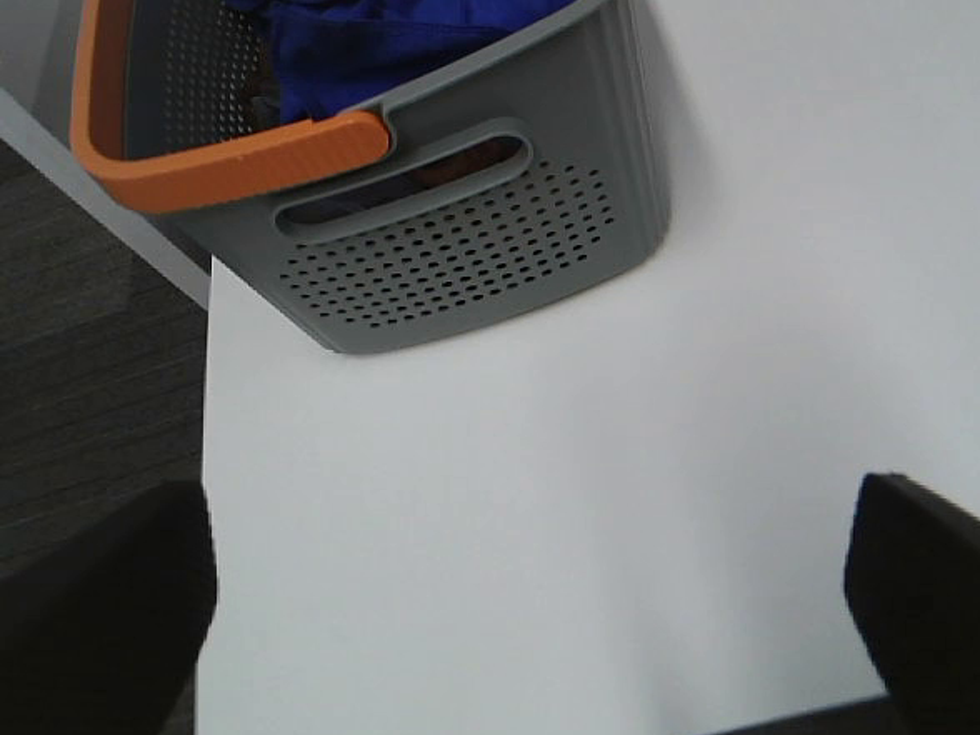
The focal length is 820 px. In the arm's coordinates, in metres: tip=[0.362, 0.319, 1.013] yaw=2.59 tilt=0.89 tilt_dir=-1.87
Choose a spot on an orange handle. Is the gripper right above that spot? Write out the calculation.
Orange handle: at (219, 165)
Spot straight below the gripper: (703, 692)
Offset right in the image ≈ -0.157 m
Offset up in the image ≈ 0.181 m
Image right, in the arm's axes = (cos(yaw), sin(yaw)) = (cos(2.59), sin(2.59)) = (-0.852, 0.524)
Image up, in the arm's axes = (-sin(yaw), cos(yaw)) = (-0.524, -0.852)
Move = offset right × image right + offset up × image up = -0.157 × (-0.852, 0.524) + 0.181 × (-0.524, -0.852) = (0.039, -0.236) m
Goal = tip + move = (0.362, 0.319) + (0.039, -0.236) = (0.401, 0.083) m
Length of the move = √(0.039² + (-0.236)²) = 0.239 m
Lined up (within 0.02 m)? 0.239 ≥ 0.02, so no
